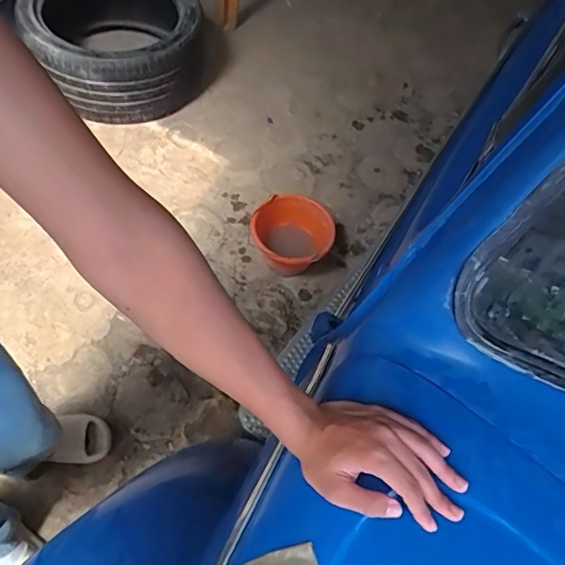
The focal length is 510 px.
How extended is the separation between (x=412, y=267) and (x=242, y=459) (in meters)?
0.56

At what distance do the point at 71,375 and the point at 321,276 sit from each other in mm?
758

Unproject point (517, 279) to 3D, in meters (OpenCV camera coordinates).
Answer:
(0.225, -0.003, 0.488)

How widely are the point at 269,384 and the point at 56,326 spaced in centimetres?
113.0

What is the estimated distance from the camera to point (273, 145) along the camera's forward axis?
1818 millimetres

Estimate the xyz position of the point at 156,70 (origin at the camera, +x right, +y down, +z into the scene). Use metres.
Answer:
(-0.414, -0.697, 1.678)

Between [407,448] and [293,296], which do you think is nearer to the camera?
[407,448]

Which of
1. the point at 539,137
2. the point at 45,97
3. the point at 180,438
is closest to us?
the point at 45,97

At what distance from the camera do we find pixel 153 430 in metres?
1.30

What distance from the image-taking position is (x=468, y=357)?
514mm

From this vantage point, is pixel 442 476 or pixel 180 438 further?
pixel 180 438

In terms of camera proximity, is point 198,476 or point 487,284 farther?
point 198,476

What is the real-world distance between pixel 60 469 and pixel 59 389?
0.20 metres

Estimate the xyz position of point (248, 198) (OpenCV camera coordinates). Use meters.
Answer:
(-0.115, -0.284, 1.731)

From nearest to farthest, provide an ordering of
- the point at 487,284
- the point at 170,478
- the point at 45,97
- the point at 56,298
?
the point at 45,97 → the point at 487,284 → the point at 170,478 → the point at 56,298

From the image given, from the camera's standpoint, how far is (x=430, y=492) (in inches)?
17.98

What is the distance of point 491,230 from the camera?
1.561ft

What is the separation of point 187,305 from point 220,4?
2.23 meters

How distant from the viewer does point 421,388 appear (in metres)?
0.52

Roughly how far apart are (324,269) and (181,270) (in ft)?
4.07

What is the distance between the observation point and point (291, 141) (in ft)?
6.11

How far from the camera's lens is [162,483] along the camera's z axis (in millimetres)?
817

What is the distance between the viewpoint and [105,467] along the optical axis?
4.097 feet
